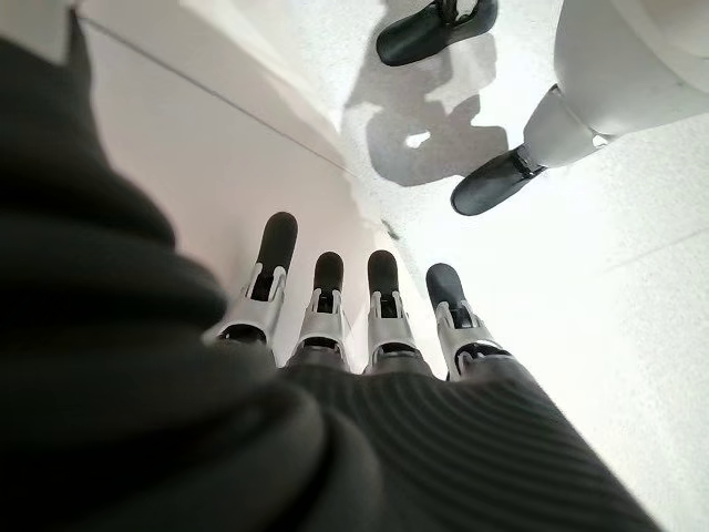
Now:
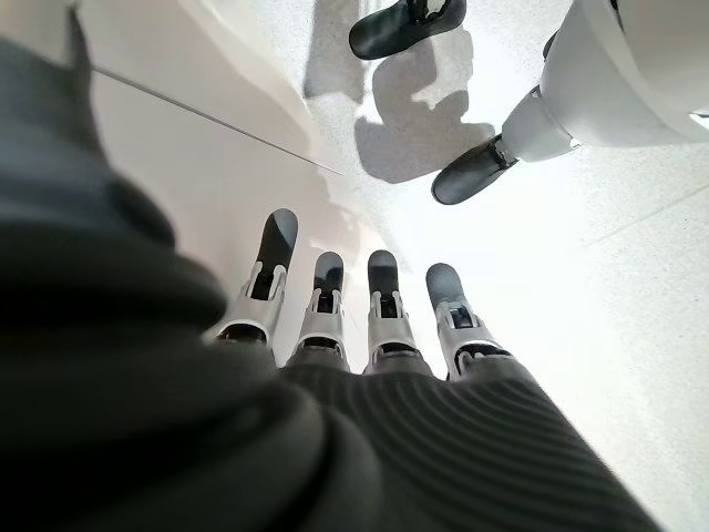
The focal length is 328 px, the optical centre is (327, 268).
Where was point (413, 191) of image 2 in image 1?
[432, 199]
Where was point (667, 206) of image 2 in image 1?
[704, 230]
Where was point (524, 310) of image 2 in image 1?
[543, 331]
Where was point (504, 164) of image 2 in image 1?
[528, 173]
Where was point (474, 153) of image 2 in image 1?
[497, 162]
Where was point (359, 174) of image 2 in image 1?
[376, 179]
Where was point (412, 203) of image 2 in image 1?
[430, 212]
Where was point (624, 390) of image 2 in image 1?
[647, 425]
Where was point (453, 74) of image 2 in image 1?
[479, 81]
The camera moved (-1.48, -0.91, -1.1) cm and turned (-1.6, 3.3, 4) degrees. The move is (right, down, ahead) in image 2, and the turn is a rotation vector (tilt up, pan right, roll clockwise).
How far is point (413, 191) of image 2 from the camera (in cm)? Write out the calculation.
Same point in image 1: (432, 199)
Lens distortion: small
With the camera's turn undone = (432, 199) rotated by (1.6, -3.3, -4) degrees = (407, 184)
Shift in y = 184 - 191 = -7 px, too small to triangulate
Estimated depth ~ 55.2 cm
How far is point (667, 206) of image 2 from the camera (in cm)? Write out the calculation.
Same point in image 1: (704, 230)
Lens distortion: too large to triangulate
Estimated depth ~ 49.0 cm
